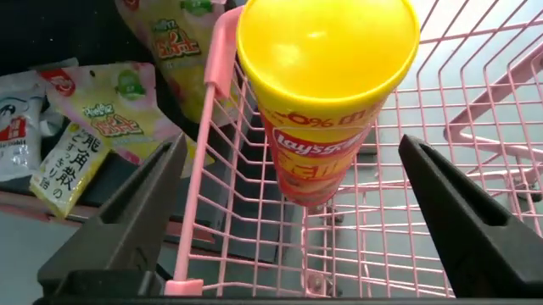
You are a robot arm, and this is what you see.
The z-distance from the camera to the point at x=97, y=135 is 0.379 metres.
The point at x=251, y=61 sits 0.106 metres from the camera.
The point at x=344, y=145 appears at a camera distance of 0.141 metres.
